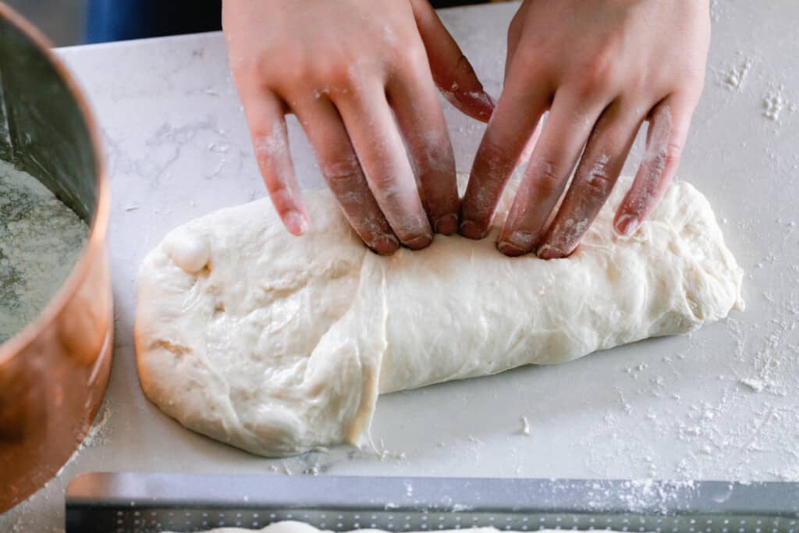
[INFO] the dough at pixel (395, 315) z-depth (meters): 0.618
[INFO] depth to pixel (548, 408) (meters): 0.648
[INFO] camera range to pixel (637, 402) (meters): 0.652
[INFO] pixel (243, 218) distance to camera (meters): 0.651
[INFO] pixel (445, 430) z distance from camera (meters): 0.639
